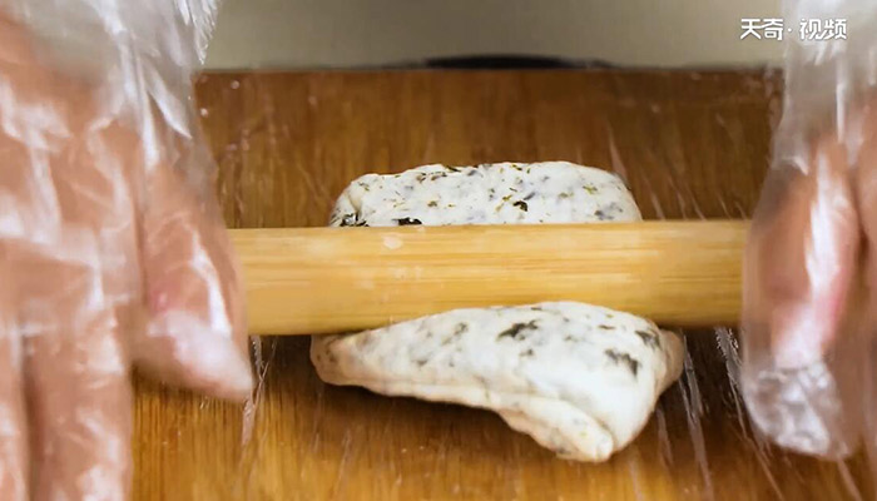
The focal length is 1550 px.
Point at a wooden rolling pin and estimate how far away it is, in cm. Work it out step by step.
Position in the image: (487, 273)
Edge pixels: (247, 277), (739, 266)
Size in pixels = sqrt((739 - 247)**2 + (277 - 266)**2) = 492 px
Actual size ~ 12.6 cm
Depth = focal length * actual size / size in pixels = 1550 * 12.6 / 492 = 39.7 cm
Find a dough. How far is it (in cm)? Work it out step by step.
Position in the image: (521, 370)
Edge pixels: (311, 350), (674, 380)
Size in pixels = sqrt((674 - 311)**2 + (380 - 350)**2) = 364 px
Actual size ~ 8.9 cm
Depth = focal length * actual size / size in pixels = 1550 * 8.9 / 364 = 37.9 cm
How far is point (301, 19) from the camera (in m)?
0.502
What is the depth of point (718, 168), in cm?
46.5
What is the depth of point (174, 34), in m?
0.409
